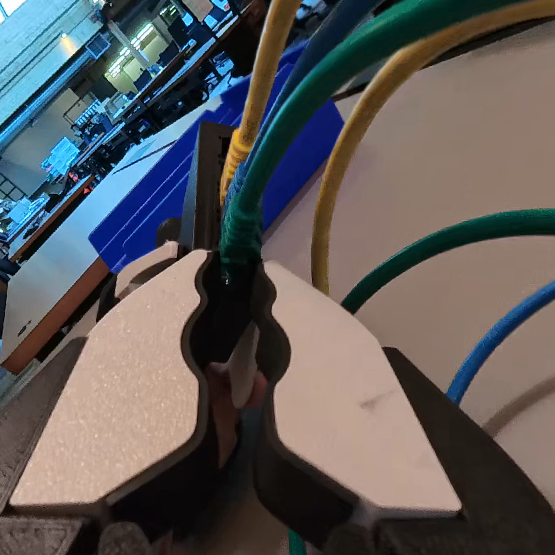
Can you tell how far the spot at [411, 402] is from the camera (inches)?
3.3 in
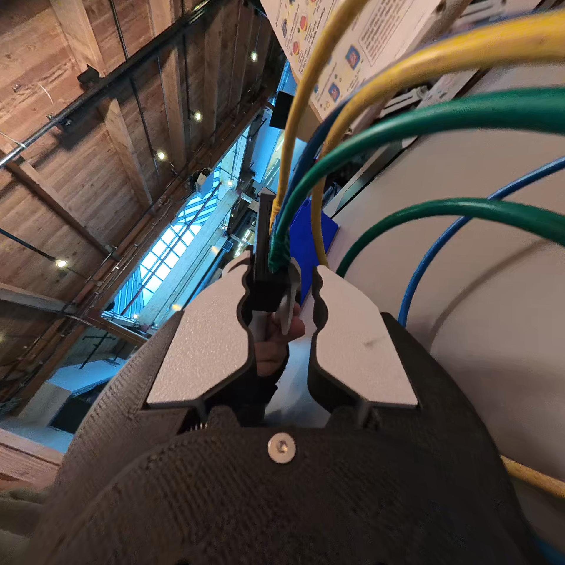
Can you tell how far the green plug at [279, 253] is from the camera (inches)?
5.7 in
